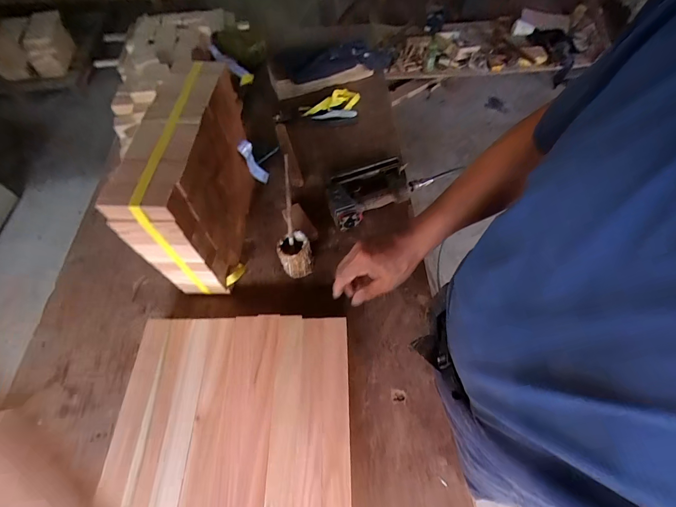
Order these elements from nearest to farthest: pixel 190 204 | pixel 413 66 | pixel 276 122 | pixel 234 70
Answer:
pixel 190 204 → pixel 276 122 → pixel 234 70 → pixel 413 66

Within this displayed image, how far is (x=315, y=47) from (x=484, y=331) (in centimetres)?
142.1

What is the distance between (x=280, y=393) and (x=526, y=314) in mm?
434

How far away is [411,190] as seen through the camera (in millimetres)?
802

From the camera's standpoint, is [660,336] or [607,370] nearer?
[660,336]

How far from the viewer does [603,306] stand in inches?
7.70

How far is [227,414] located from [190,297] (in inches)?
11.07

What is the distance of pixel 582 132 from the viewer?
0.763 feet

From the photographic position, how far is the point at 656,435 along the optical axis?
6.29 inches

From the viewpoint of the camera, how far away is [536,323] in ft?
0.822

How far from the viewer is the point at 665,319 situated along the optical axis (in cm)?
15.9

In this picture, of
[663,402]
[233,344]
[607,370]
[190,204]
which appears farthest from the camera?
[233,344]

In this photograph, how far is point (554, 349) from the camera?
22.8 centimetres

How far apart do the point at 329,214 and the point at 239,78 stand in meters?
0.688

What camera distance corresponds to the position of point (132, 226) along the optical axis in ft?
1.580

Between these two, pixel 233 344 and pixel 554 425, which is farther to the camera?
pixel 233 344

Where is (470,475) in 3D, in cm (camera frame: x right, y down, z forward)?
(19.5, 32.8, 48.0)

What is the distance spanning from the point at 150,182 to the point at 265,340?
32.0cm

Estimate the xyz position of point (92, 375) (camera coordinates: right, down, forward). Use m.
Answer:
(-0.478, 0.237, 0.634)

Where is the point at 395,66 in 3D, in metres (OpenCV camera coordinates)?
(0.402, -1.299, 2.258)

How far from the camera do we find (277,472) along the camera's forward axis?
1.650ft

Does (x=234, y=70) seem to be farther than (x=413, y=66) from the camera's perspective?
No

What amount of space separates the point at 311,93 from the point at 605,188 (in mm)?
1066
